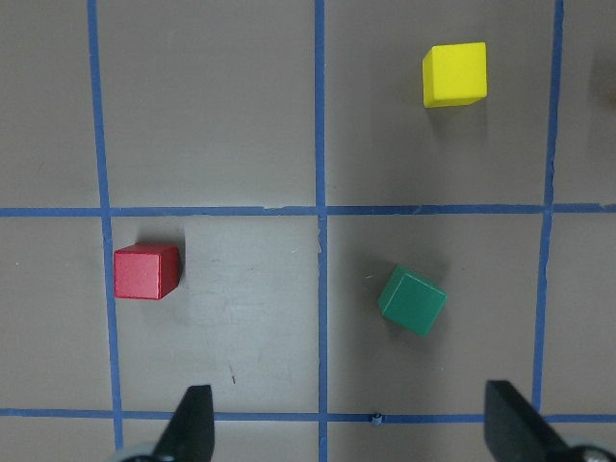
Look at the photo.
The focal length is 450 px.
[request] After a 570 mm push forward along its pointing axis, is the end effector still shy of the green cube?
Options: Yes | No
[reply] No
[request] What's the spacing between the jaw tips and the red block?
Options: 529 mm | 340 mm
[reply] 340 mm
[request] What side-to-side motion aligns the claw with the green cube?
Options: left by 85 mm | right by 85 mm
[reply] right by 85 mm
